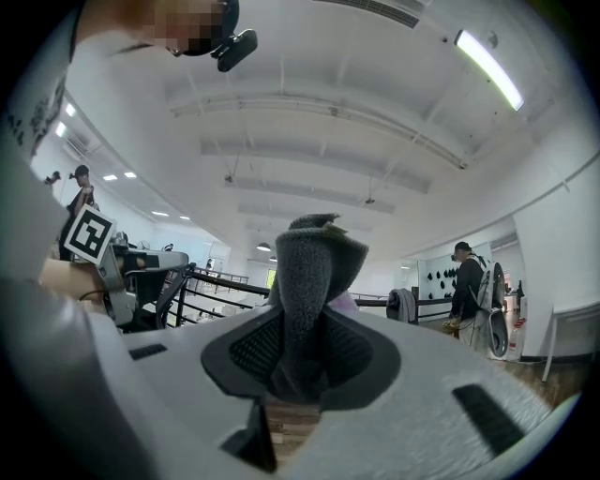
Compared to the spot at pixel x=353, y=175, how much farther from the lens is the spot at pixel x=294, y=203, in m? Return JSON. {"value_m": 1.60}
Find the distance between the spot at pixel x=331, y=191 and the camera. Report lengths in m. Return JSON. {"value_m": 3.96}
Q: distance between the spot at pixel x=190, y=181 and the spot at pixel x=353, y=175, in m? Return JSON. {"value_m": 4.43}
